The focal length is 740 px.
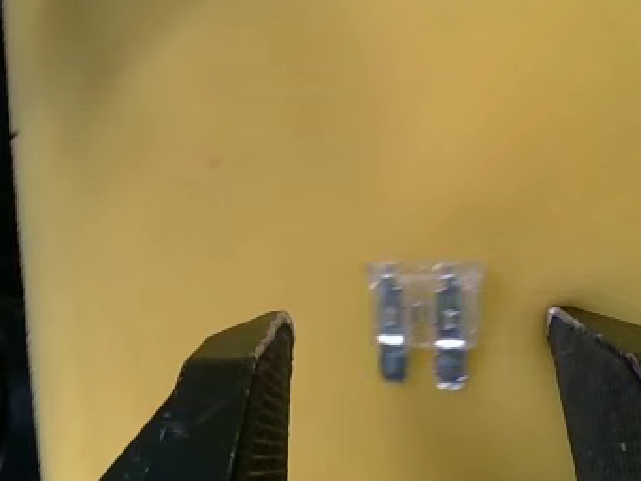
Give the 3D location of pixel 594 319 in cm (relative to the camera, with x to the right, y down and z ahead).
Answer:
(3.5, 1.0, 9.2)

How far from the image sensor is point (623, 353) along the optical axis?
73 mm

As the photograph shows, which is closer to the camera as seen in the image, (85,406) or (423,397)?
(423,397)

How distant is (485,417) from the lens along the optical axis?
104mm

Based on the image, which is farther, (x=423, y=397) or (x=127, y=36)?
(x=127, y=36)

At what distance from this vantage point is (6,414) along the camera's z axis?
0.289 metres

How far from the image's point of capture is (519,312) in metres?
0.105

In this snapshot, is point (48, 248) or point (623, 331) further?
point (48, 248)

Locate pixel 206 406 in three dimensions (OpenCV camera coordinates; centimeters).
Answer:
(-1.1, 1.6, 7.1)

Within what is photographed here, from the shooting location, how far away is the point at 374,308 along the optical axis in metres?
0.122

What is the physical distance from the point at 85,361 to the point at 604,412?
0.149 meters

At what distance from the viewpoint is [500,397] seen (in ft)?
0.341

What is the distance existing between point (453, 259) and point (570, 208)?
2.0cm

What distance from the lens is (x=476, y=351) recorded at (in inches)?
4.27

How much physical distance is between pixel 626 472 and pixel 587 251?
36mm

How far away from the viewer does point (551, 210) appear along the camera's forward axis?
10.4 cm

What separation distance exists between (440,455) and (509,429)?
12 millimetres

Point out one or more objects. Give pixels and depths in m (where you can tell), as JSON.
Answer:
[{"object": "pale fuse", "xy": [423, 327], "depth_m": 0.115}, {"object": "yellow mat", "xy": [508, 51]}]
